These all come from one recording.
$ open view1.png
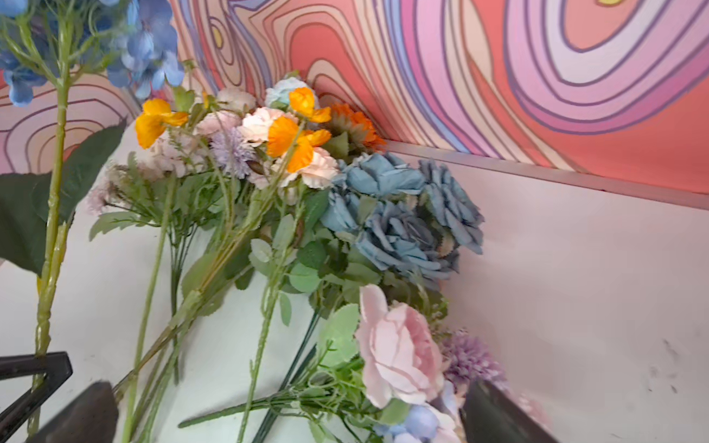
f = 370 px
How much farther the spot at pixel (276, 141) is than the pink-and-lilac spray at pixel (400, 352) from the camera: 6 inches.
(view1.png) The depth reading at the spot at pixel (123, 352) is 16 inches.
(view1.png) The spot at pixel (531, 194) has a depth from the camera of 18 inches.
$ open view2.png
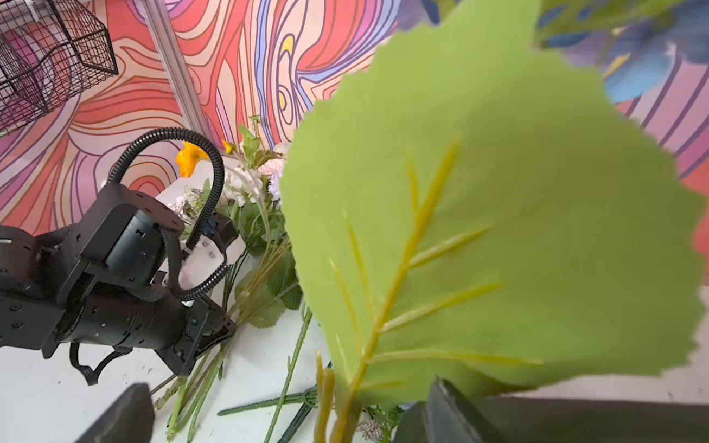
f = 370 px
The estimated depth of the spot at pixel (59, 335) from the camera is 10 inches.
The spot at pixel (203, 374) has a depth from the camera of 17 inches.
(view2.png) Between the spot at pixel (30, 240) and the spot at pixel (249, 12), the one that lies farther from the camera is the spot at pixel (249, 12).
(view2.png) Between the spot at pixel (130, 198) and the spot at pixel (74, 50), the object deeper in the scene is the spot at pixel (74, 50).
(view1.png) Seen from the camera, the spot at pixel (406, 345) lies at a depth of 9 inches.
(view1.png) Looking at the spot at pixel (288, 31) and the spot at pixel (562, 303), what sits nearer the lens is the spot at pixel (562, 303).
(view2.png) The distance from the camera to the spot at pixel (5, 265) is 8 inches.
